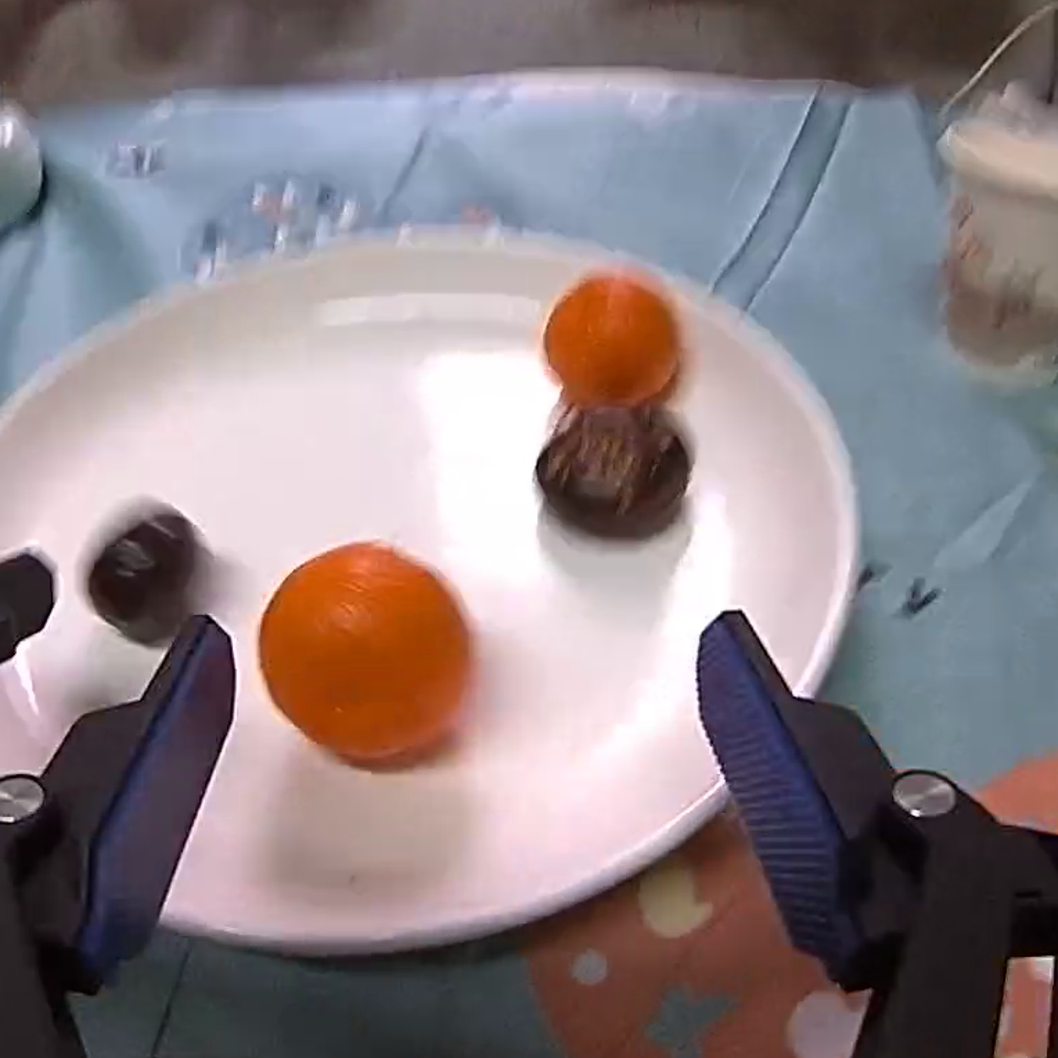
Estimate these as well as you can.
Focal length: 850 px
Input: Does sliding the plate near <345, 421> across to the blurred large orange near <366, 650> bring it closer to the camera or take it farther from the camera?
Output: closer
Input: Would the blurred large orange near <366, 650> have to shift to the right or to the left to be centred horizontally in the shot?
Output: right
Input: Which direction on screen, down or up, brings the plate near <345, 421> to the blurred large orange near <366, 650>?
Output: down
